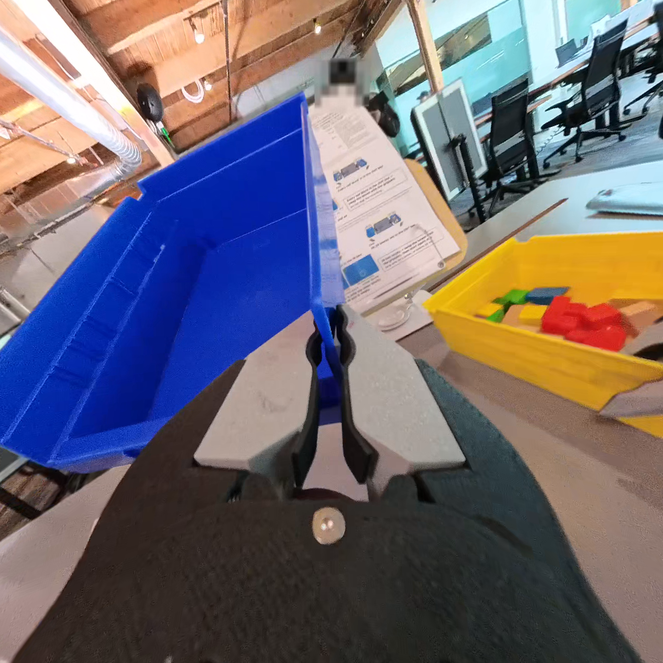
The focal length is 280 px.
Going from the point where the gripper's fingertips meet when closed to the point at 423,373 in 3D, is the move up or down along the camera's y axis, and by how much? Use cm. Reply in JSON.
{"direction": "down", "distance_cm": 2.8}

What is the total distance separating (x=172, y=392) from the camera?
0.785ft

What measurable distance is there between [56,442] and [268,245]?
24.4cm

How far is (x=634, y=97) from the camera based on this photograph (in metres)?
3.464

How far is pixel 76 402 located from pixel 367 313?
41.2 cm

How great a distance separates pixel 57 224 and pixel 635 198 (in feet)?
23.533

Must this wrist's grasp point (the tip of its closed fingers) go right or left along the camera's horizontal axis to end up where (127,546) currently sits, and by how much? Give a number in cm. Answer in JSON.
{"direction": "left", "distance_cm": 3.6}

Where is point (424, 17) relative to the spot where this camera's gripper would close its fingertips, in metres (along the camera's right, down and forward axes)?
(1.544, -5.171, 4.445)

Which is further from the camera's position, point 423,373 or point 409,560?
point 423,373

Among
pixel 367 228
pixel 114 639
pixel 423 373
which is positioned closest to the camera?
pixel 114 639

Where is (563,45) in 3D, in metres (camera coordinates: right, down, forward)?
(3.932, -4.850, 4.710)

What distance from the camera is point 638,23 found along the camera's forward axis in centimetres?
330.0

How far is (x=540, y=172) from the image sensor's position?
3.346 meters

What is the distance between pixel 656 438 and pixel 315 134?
687 mm

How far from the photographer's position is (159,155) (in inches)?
152.04

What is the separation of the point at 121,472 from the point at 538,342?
3.034ft

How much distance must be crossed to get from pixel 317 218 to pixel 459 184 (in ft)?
3.507

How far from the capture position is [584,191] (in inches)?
28.67

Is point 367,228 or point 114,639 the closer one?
point 114,639

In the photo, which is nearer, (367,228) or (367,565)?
(367,565)

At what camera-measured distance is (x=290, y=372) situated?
0.090m

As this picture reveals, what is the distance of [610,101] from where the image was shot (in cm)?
290.4

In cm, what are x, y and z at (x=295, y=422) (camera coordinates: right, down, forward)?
(-1.0, 2.4, 7.3)

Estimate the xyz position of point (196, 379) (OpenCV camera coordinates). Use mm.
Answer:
(-115, 41, 237)

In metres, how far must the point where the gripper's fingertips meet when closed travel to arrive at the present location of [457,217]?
3.992

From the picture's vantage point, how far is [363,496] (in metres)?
0.350

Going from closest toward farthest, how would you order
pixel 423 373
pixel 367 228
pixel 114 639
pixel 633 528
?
pixel 114 639
pixel 423 373
pixel 633 528
pixel 367 228
